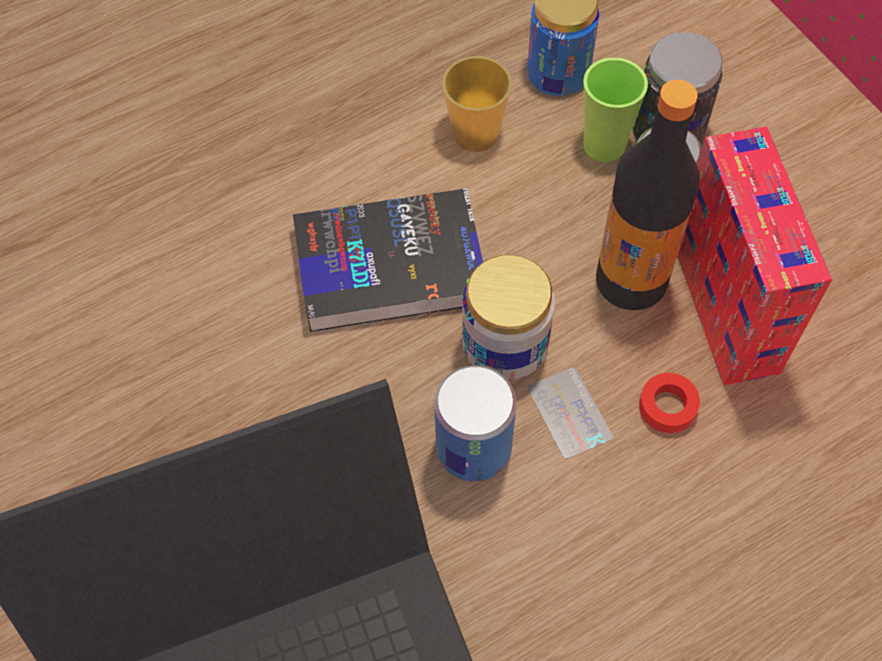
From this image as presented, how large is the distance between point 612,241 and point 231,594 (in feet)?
1.592

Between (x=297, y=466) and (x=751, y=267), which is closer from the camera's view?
(x=297, y=466)

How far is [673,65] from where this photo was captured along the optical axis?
122.3 centimetres

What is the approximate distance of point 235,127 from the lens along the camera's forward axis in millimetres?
2498

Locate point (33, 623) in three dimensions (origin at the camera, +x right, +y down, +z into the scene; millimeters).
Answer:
(-338, 244, 982)

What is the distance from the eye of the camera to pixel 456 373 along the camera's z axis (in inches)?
42.22

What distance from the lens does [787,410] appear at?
3.840ft

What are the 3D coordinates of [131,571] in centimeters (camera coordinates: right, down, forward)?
(-25.7, 20.1, 98.4)

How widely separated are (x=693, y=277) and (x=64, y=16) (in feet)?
6.310

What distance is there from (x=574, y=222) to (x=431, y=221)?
0.518 feet

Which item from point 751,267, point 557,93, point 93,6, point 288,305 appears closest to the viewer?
point 751,267

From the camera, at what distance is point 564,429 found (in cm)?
116.3

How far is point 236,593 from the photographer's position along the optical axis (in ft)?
3.419

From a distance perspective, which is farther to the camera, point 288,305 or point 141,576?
point 288,305

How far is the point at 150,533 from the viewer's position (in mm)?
966

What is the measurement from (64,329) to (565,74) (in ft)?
1.992

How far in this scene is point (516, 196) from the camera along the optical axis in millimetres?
1294
